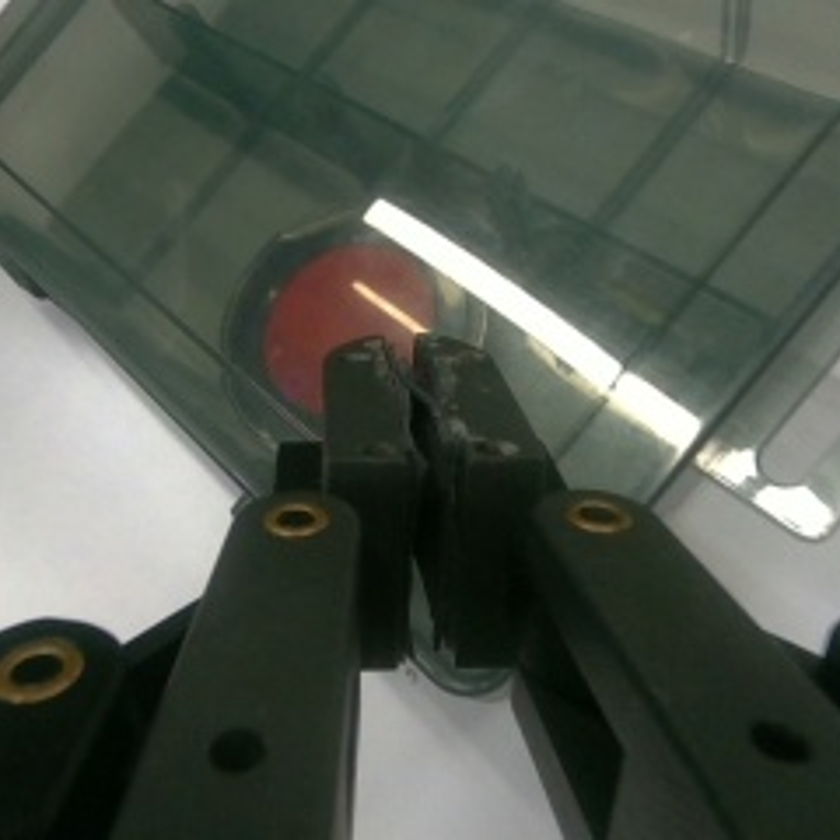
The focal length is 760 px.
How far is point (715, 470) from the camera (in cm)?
10.4
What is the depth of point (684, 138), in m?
0.158
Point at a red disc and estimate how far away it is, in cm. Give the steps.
Pixel: (358, 292)
Opposite edges: (266, 367), (422, 267)
Apparent span = √((422 - 266)² + (367 - 267)²) = 185 px
Physical span ≈ 4.2 cm
Depth = focal length × physical span / apparent span = 760 × 4.2 / 185 = 17.3 cm
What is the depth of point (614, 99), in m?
0.167
